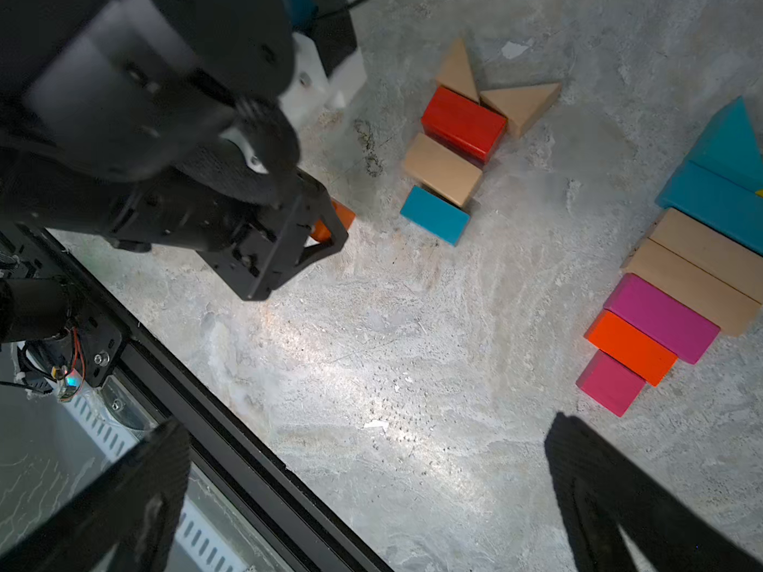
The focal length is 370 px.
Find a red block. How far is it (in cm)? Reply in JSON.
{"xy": [460, 122], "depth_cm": 29.1}
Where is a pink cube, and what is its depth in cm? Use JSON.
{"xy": [606, 381], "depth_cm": 26.0}
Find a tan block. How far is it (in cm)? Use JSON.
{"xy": [708, 295], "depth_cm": 24.8}
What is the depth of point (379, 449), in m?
0.310
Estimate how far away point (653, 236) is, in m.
0.261
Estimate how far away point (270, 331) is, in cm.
34.7
